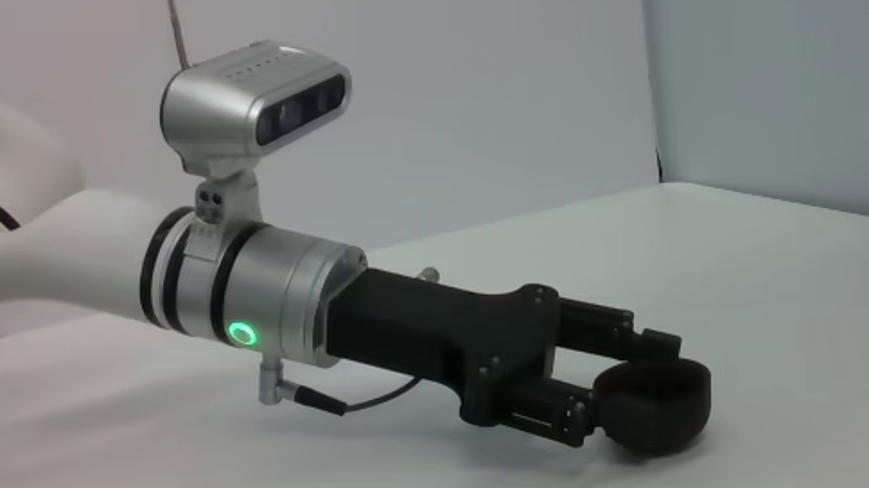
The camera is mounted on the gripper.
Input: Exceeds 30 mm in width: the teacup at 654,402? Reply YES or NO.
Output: YES
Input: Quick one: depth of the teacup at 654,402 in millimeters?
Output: 448 mm
